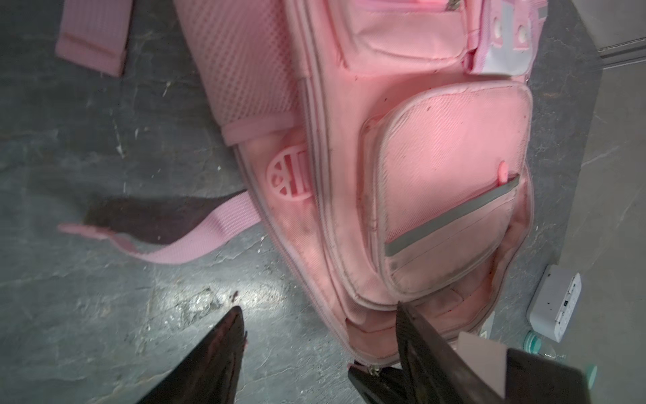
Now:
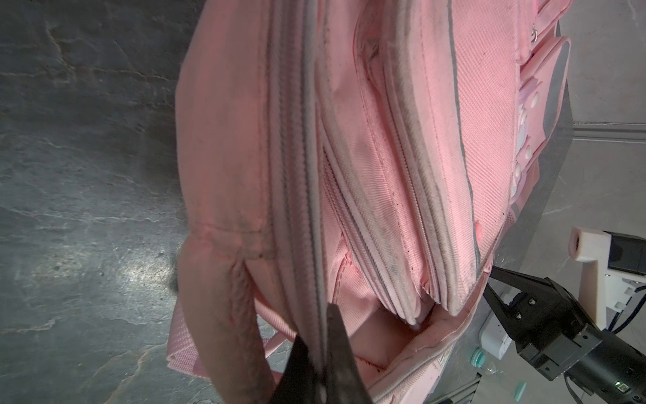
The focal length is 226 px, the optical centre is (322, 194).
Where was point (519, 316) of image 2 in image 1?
moved
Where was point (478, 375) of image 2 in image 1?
[539, 362]
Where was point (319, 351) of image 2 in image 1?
moved
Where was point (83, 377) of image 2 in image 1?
out of view
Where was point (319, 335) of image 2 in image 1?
moved
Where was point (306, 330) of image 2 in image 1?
moved
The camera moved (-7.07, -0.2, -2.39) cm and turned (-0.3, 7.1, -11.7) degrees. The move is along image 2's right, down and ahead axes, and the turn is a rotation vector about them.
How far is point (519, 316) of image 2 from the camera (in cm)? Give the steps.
In image 1: it moved, so can't triangulate
Depth by eye ≈ 25.7 cm
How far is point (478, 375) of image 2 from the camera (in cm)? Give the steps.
In image 1: (539, 362)
Lens distortion: small, but non-square pixels can throw off triangulation
Depth by eye ≈ 64.3 cm
